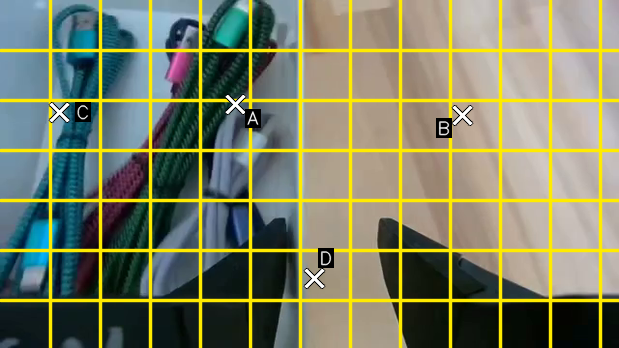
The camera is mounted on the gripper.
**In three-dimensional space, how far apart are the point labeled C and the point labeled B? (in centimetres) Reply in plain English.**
23.3 cm or so.

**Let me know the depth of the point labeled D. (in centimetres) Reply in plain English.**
It's 16.4 cm away.

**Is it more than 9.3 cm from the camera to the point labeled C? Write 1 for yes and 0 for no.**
1

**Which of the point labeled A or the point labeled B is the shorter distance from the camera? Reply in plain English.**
I'd say the point labeled A.

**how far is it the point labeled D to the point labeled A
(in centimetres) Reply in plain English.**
Approximately 9.6 cm.

